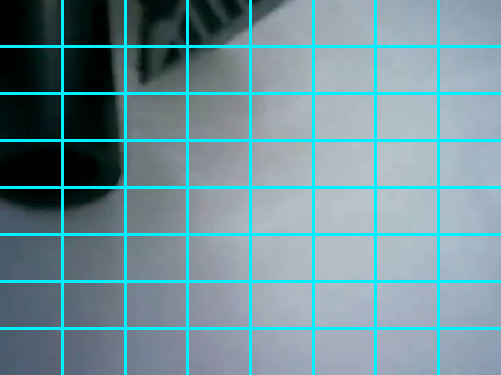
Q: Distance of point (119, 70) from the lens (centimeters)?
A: 13.1 centimetres.
